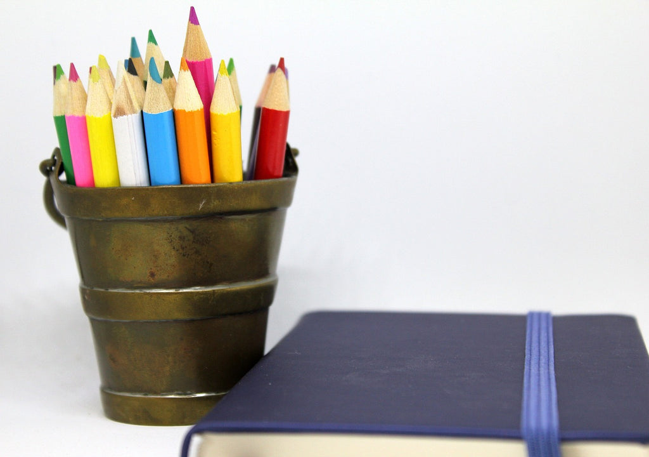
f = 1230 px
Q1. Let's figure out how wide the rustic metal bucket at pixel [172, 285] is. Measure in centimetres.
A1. About 6.0 centimeters.

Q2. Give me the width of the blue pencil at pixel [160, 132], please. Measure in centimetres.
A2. About 0.7 centimeters.

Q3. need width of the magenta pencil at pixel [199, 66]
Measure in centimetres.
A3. About 0.6 centimeters.

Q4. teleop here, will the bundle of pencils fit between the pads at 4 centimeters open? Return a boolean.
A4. False

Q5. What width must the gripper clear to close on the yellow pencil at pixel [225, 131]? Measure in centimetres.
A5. About 0.7 centimeters.

